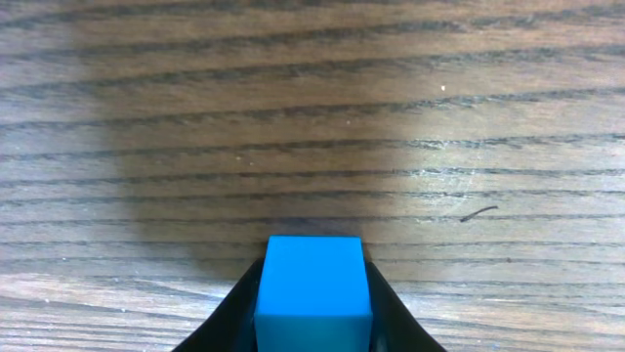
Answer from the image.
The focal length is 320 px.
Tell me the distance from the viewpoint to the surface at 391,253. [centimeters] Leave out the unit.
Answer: 9.6
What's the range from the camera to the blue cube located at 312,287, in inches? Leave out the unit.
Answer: 2.9
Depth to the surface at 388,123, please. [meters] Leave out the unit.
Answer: 0.078
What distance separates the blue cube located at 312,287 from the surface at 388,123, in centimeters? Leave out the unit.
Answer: 4.3
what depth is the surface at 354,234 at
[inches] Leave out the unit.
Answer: 3.7
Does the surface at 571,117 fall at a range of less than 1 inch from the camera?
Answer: no
